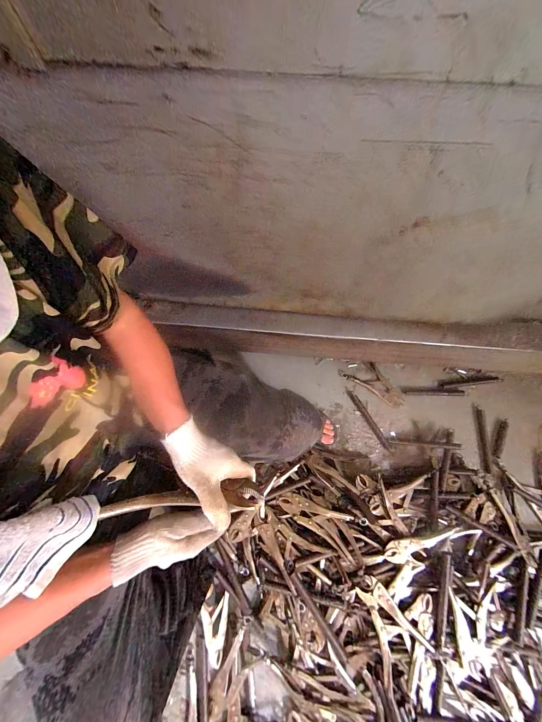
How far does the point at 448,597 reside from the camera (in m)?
0.61

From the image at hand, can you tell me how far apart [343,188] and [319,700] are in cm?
109.0

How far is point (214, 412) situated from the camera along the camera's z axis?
1.270 feet

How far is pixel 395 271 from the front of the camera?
460mm

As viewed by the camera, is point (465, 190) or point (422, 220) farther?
point (422, 220)

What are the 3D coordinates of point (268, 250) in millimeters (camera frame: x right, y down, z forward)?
(-4, -199, 442)

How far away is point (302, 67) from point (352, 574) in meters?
0.92

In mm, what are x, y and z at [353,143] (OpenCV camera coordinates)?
(92, -243, 273)

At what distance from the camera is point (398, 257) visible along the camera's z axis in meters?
0.42

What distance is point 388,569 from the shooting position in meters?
0.63

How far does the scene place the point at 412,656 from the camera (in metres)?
0.57

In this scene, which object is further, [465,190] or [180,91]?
[465,190]

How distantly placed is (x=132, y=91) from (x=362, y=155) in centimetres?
24.8

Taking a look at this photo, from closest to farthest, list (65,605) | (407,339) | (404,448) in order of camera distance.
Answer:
(65,605) < (407,339) < (404,448)

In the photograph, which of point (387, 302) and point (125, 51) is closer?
point (125, 51)

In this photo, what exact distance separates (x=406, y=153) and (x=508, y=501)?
0.95 meters

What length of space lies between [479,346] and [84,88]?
0.83 metres

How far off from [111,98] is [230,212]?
16.3 centimetres

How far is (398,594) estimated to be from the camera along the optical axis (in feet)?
2.01

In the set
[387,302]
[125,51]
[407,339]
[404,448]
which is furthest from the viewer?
[404,448]

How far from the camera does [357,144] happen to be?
0.899 ft

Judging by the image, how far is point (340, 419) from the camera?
0.83m

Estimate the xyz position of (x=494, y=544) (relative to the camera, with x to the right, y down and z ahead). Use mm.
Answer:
(643, 527, 704)
